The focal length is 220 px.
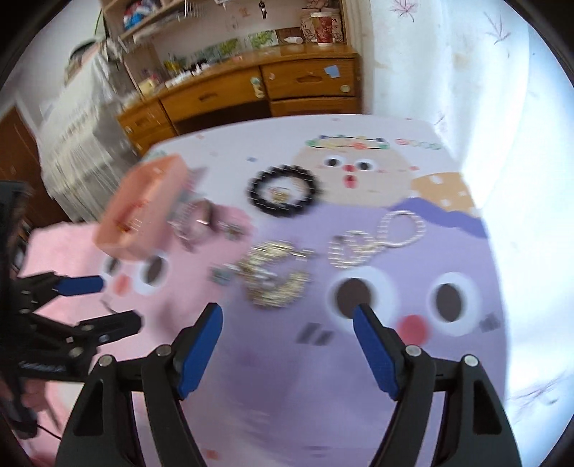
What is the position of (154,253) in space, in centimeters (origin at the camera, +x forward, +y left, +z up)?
(26.7, 18.8, -0.8)

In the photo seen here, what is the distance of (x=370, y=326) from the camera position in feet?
0.30

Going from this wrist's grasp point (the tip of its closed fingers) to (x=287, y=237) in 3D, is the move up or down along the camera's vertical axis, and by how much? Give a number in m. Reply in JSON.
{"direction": "up", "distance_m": 0.048}

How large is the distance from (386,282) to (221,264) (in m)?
0.17

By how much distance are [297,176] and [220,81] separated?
2.331 ft

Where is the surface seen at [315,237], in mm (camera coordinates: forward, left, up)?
(234, -29, 11)

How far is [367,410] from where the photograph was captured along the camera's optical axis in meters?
0.14

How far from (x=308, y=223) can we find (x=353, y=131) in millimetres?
212

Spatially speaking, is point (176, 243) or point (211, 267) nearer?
point (211, 267)

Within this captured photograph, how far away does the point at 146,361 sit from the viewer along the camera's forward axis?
6.3 centimetres

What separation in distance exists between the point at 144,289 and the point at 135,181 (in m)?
0.23

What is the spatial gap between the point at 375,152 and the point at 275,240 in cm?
20.7

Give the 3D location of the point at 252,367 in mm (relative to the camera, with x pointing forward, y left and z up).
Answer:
(176, 32, -109)

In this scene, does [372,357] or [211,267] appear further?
[211,267]

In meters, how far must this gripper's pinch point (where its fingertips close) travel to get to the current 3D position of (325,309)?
0.07

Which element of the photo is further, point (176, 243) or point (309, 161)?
point (309, 161)

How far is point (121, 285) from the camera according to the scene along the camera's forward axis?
0.25 m

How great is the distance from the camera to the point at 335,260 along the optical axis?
0.22 meters

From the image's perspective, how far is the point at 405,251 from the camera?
20.6 cm

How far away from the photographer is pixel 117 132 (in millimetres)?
855

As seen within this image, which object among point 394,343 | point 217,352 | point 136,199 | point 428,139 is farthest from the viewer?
point 136,199

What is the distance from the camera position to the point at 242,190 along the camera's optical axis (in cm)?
29.4

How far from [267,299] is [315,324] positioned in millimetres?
51

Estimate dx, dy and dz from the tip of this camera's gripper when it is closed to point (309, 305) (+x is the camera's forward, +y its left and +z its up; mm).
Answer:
(69, -19, -17)

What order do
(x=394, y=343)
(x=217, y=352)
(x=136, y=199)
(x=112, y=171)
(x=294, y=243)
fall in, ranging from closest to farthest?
(x=394, y=343), (x=217, y=352), (x=294, y=243), (x=136, y=199), (x=112, y=171)

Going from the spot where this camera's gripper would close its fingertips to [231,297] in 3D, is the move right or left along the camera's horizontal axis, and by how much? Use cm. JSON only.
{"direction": "left", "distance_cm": 5.8}

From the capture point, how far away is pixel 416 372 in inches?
2.30
